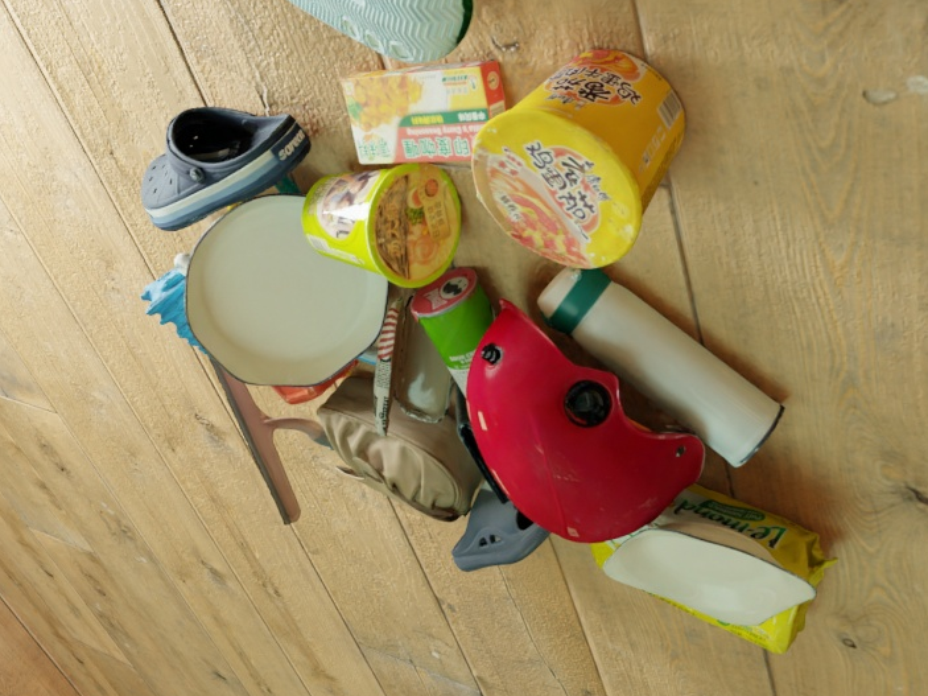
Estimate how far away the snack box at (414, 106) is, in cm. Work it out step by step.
Edges: (350, 122), (508, 107)
Real span across the line of sight: about 13.3 cm
Apparent span = sqrt((508 - 350)^2 + (122 - 107)^2) = 159 px
Focal length: about 1210 px
Distance from the camera = focal length * real span / apparent span = 1210 * 13.3 / 159 = 101.2 cm
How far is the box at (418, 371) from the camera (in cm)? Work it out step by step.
Edges: (401, 289), (381, 435)
Real span across the line of sight: about 15.1 cm
Apparent span = sqrt((401 - 381)^2 + (435 - 289)^2) = 147 px
Distance from the camera = focal length * real span / apparent span = 1210 * 15.1 / 147 = 124.3 cm
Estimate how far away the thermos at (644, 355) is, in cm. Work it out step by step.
Edges: (551, 279), (764, 441)
Real span across the line of sight: about 23.2 cm
Apparent span = sqrt((764 - 551)^2 + (441 - 279)^2) = 268 px
Distance from the camera = focal length * real span / apparent span = 1210 * 23.2 / 268 = 104.7 cm
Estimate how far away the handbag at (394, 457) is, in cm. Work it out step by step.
Edges: (321, 405), (478, 489)
Real span across the line of sight: about 20.3 cm
Apparent span = sqrt((478 - 321)^2 + (489 - 405)^2) = 178 px
Distance from the camera = focal length * real span / apparent span = 1210 * 20.3 / 178 = 138.0 cm
